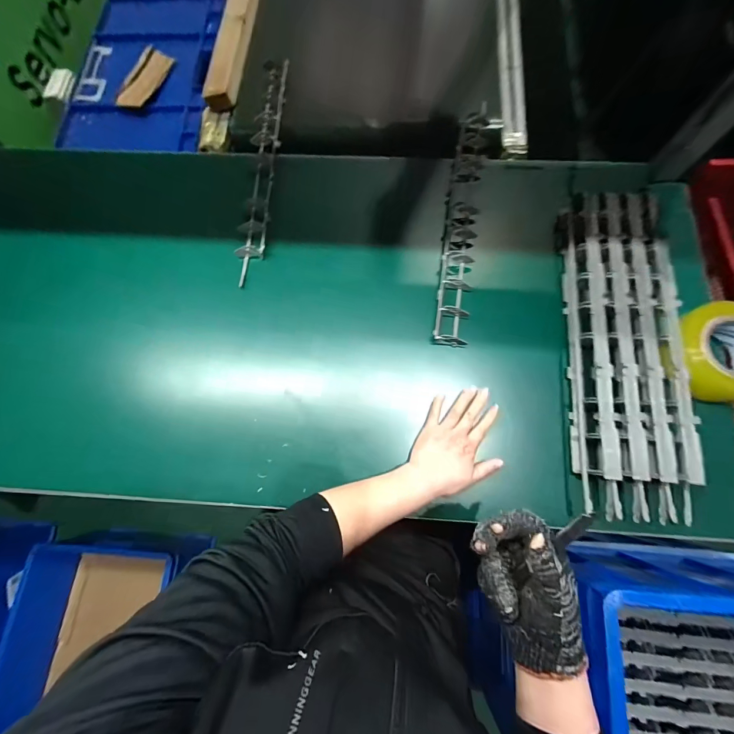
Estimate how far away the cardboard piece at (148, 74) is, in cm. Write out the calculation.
Endpoints: (163, 52), (125, 108)
Physical size ≈ 15.1 cm
Apparent size = √((163 − 125)² + (108 − 52)²) = 68 px
Focal length ≈ 340 px
Depth = focal length × physical size / apparent size = 340 × 15.1 / 68 = 75.5 cm
